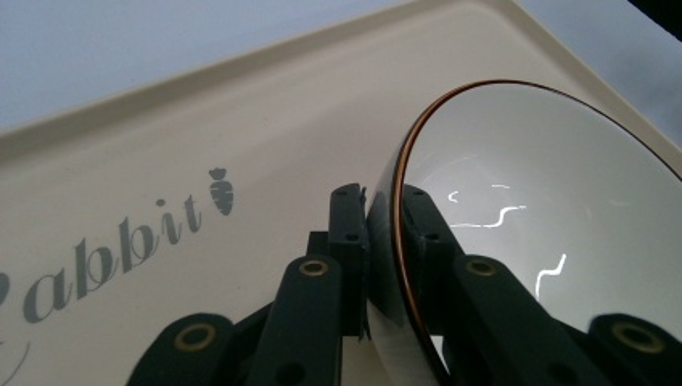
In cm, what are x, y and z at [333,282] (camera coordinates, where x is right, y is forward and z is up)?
(-0.1, 6.4, -1.6)

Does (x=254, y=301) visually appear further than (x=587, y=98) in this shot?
No

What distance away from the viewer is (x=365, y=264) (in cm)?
7.6

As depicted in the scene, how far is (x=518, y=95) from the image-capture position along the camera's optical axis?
99 millimetres

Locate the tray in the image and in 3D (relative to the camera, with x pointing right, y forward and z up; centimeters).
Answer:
(161, 161), at (-6.8, 13.2, 1.2)

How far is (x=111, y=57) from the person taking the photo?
0.148 m

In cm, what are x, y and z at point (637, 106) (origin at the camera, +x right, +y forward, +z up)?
(22.5, 26.3, 6.6)

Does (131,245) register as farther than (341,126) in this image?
No

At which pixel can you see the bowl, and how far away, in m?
[546, 217], 0.129 m

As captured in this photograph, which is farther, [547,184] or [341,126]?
[341,126]

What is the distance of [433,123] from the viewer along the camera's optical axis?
0.102 meters

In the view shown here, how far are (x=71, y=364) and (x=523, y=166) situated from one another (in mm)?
155

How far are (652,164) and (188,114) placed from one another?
161 mm

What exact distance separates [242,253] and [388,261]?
68 millimetres

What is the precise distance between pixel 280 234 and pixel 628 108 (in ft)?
0.819

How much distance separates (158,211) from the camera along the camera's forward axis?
0.123 metres

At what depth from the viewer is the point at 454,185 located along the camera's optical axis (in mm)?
135

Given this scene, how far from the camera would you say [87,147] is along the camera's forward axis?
0.411ft

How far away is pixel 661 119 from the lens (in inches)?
10.39
